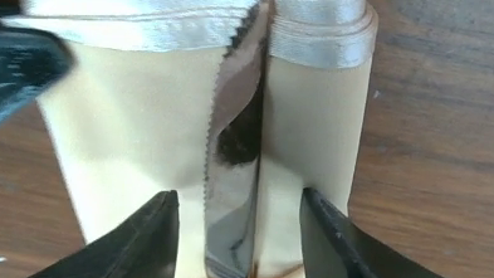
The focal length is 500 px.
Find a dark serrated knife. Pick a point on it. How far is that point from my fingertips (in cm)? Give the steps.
Where the fingertips would meet: pixel (237, 200), depth: about 14.9 cm
Dark serrated knife: pixel (236, 120), depth: about 13.4 cm
Ahead = object depth - fingertip depth = 13.4 - 14.9 = -1.5 cm
Right of the fingertips: about 0.0 cm
Down from the fingertips: about -2.4 cm
Total distance = sqrt(ahead^2 + right^2 + down^2) = sqrt((-1.5)^2 + 0.0^2 + (-2.4)^2) = 2.8 cm
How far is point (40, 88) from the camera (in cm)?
13.1
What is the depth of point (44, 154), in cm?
17.3
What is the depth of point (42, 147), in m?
0.171
